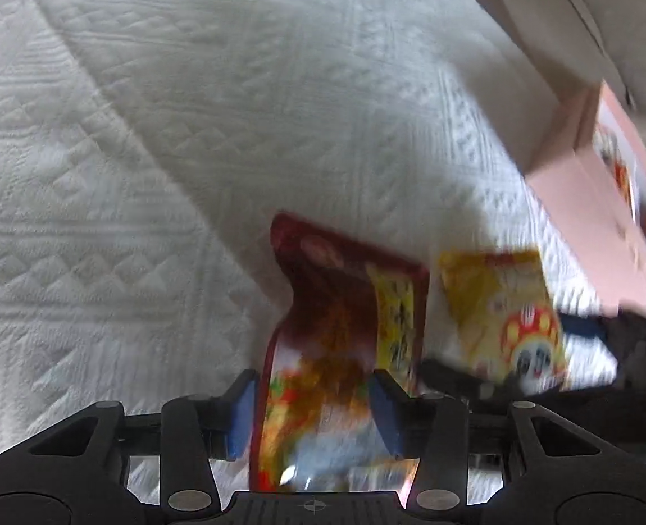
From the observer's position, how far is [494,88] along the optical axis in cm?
33.1

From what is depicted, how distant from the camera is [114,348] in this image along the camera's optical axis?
141 millimetres

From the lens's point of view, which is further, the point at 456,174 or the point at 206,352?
the point at 456,174

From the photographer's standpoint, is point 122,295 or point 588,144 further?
point 588,144

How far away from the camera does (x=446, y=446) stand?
0.08 meters

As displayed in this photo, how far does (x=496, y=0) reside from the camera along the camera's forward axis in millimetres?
780

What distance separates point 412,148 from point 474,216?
59 millimetres

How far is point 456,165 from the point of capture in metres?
0.27

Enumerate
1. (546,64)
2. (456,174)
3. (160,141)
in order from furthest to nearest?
(546,64)
(456,174)
(160,141)

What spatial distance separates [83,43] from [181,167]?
9.1 centimetres

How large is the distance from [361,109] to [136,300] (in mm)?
166

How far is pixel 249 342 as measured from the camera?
6.58 inches

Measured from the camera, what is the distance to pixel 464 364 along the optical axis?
0.710 ft

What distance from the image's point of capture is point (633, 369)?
14.2 cm

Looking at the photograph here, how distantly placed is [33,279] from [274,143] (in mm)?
127

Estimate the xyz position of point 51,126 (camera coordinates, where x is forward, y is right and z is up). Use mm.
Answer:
(150, -118, 61)

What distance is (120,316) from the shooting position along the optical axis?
14.6 cm

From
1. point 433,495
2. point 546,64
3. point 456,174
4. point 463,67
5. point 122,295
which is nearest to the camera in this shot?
point 433,495

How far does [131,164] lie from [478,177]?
219mm

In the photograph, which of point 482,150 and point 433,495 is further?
point 482,150

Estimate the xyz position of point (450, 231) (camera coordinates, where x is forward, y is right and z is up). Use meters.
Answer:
(0.244, 0.076, 0.019)

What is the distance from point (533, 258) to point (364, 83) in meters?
0.15

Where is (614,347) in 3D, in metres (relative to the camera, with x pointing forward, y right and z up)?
(0.165, 0.141, -0.039)
